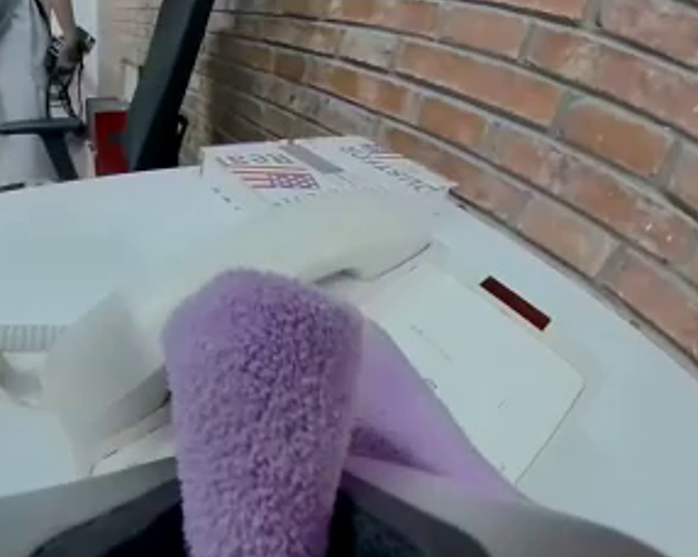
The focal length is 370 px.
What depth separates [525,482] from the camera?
18.9 cm

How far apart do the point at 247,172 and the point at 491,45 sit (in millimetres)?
330

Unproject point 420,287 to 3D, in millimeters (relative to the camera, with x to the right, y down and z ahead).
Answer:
(36, 4, 186)

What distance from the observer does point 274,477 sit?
6.0 cm

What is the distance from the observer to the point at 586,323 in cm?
34.5

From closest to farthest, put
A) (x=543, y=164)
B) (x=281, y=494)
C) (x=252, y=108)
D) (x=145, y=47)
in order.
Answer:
1. (x=281, y=494)
2. (x=543, y=164)
3. (x=252, y=108)
4. (x=145, y=47)

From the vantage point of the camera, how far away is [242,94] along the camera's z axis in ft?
2.575

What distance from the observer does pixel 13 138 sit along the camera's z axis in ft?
2.738

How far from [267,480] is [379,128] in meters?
0.558

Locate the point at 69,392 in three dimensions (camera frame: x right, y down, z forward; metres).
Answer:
(-0.102, 0.044, 0.109)

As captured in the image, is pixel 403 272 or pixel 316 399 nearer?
pixel 316 399

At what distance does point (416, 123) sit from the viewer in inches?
19.78

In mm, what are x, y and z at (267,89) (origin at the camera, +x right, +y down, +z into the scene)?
(-161, -404, 714)

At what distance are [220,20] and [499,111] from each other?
0.762m

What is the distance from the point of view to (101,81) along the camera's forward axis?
6.419 feet

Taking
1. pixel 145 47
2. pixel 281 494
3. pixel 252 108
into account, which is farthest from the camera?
pixel 145 47

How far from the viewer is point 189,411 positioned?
0.208 feet

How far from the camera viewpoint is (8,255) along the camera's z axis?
0.200 meters

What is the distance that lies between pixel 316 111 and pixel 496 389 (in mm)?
607

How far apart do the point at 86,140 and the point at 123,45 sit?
0.542m

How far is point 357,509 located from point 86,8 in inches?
124.90

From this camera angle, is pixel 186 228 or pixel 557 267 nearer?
pixel 186 228

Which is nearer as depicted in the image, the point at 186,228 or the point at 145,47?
the point at 186,228
